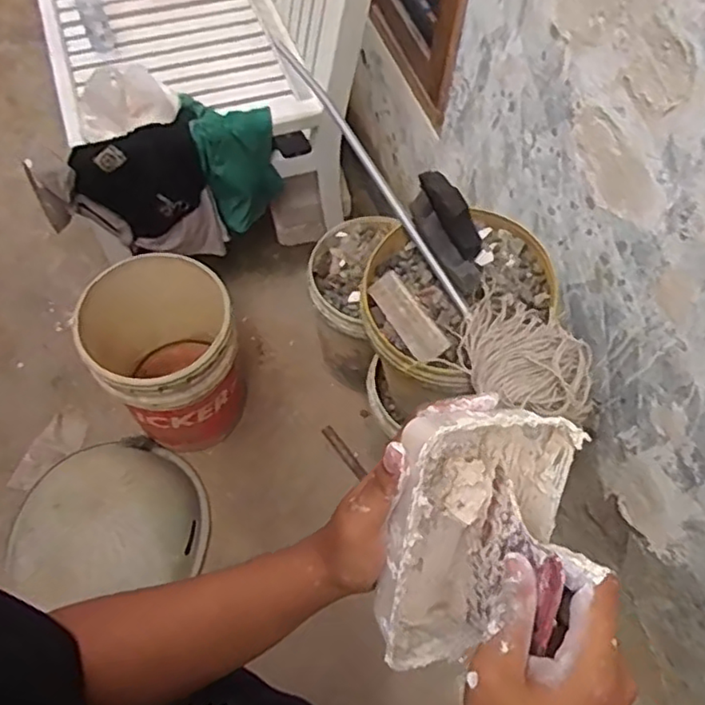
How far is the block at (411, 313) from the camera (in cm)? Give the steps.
Opposite edges: (377, 279), (439, 357)
True size ~ 15.6 cm
Size in pixels = sqrt((439 - 377)**2 + (357 - 279)**2) = 100 px
Focal length ~ 620 px
Distance from the camera = focal length * true size / size in pixels = 620 * 15.6 / 100 = 96.7 cm
